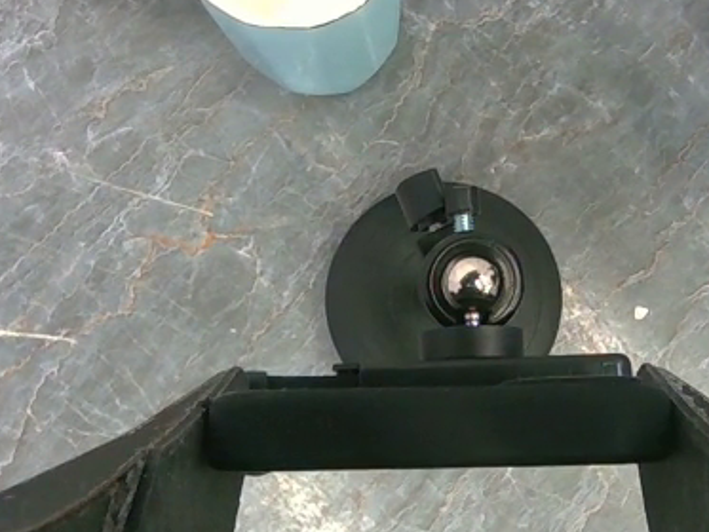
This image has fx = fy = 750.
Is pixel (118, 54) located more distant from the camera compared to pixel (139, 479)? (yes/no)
yes

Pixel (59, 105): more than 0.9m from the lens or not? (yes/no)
no

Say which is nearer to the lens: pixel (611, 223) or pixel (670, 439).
pixel (670, 439)

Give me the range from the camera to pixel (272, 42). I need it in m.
0.283

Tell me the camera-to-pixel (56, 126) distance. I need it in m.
0.386

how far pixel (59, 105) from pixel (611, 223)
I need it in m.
0.277

